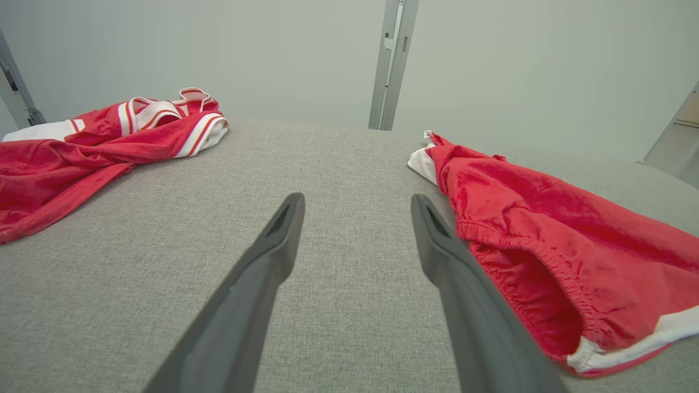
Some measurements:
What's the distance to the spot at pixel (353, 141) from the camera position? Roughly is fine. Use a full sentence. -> The spot at pixel (353, 141) is at a depth of 16 inches.
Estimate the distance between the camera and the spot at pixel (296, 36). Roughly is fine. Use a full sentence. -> The camera sees the spot at pixel (296, 36) at a depth of 27 inches.
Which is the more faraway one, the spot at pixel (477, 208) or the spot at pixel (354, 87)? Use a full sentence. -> Of the spot at pixel (477, 208) and the spot at pixel (354, 87), the more remote from the camera is the spot at pixel (354, 87).
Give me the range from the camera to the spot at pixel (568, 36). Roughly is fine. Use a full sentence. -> The spot at pixel (568, 36) appears at a camera distance of 27 inches.
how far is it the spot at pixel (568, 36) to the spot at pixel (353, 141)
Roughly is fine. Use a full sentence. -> The spot at pixel (568, 36) and the spot at pixel (353, 141) sit about 29 inches from each other.
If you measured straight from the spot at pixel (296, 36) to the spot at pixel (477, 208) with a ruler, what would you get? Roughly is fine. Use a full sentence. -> The real-world distance between the spot at pixel (296, 36) and the spot at pixel (477, 208) is approximately 26 inches.
